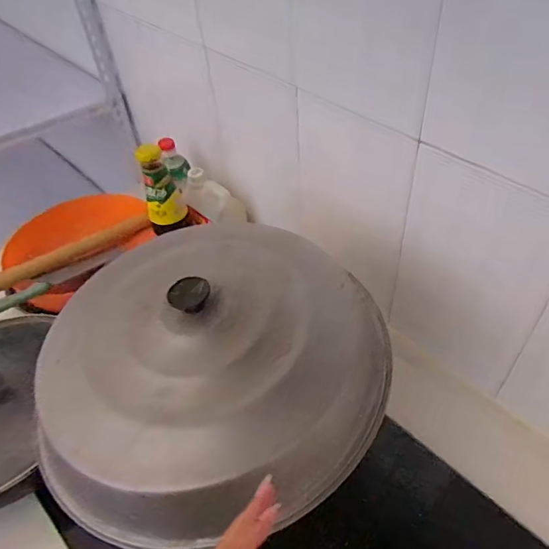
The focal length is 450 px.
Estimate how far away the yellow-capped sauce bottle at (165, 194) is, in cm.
74.2
